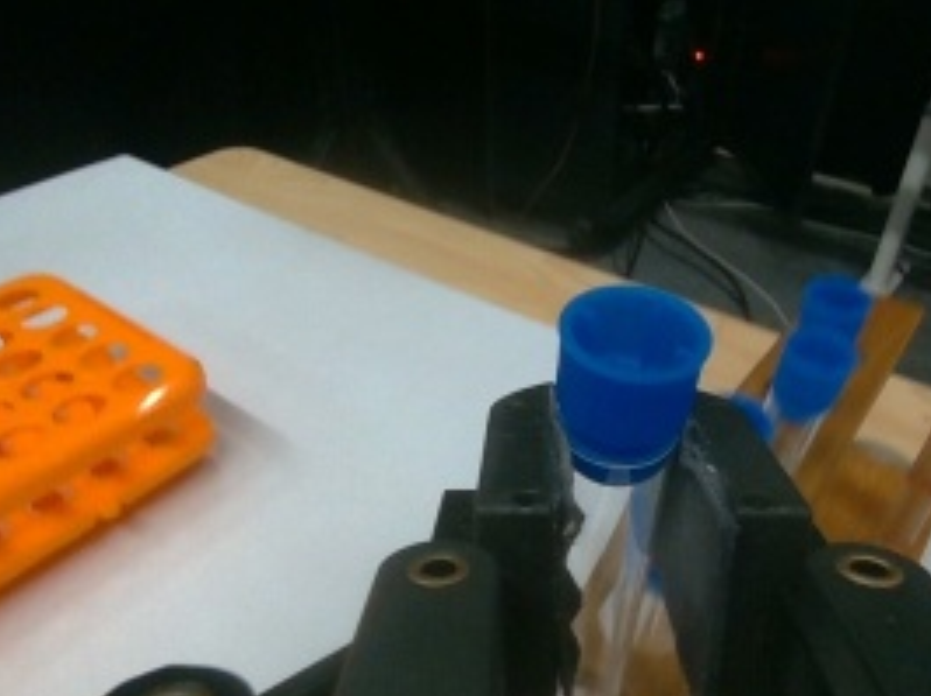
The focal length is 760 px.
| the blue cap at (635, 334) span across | 1.3 cm |
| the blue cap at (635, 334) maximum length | 1.9 cm |
